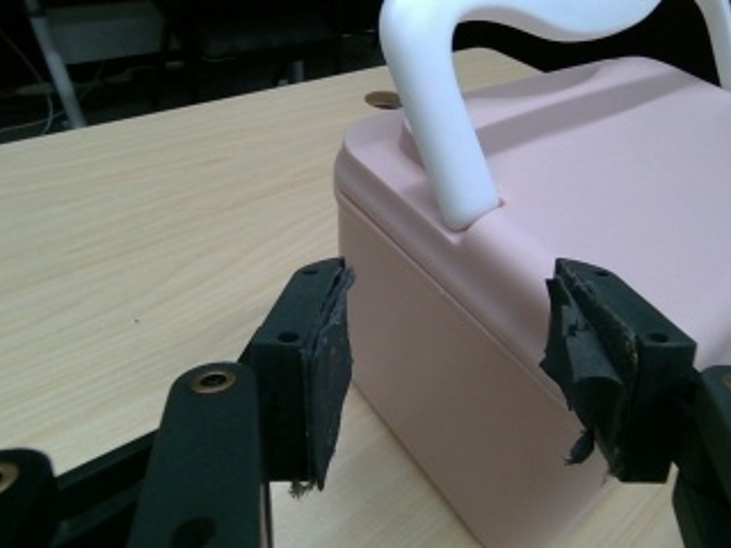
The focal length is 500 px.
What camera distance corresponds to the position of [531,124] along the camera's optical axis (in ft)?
0.625

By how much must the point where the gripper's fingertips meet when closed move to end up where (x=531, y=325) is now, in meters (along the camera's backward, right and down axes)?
(-0.015, 0.024, 0.006)

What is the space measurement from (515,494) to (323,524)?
0.095 m

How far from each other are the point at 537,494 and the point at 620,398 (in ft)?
0.385

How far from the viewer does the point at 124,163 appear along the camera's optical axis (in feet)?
1.449

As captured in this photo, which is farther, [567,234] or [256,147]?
[256,147]

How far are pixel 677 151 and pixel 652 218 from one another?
0.175 feet

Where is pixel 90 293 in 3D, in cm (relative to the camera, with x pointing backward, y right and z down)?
(-32.8, -17.3, 1.2)

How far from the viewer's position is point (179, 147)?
46.5 cm

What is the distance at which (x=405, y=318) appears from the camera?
0.194 meters

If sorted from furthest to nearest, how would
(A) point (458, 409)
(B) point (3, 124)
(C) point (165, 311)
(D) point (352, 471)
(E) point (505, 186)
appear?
1. (B) point (3, 124)
2. (C) point (165, 311)
3. (D) point (352, 471)
4. (A) point (458, 409)
5. (E) point (505, 186)

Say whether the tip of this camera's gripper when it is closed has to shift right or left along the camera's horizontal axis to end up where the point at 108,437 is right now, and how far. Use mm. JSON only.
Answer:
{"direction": "left", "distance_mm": 147}

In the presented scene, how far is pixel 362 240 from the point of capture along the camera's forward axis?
199 millimetres

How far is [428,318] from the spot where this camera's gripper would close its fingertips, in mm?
68

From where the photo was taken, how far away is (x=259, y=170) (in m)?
0.442

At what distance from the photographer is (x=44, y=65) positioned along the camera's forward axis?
5.725ft

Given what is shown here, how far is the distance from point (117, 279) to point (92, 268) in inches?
0.88

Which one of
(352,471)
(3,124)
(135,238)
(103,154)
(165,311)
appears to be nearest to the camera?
(352,471)

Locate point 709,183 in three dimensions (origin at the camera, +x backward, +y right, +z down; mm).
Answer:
(-168, 125, -33)

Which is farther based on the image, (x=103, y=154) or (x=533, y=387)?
(x=103, y=154)

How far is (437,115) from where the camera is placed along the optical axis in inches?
5.68

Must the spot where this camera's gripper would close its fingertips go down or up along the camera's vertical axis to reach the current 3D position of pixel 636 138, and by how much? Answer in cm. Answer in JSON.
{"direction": "up", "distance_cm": 6.2}

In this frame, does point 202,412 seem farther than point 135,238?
No

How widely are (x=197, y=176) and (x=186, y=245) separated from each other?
91mm

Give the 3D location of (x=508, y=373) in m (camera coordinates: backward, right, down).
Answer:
(-0.151, 0.045, 0.031)

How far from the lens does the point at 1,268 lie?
34.2 centimetres

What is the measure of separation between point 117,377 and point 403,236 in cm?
19.7
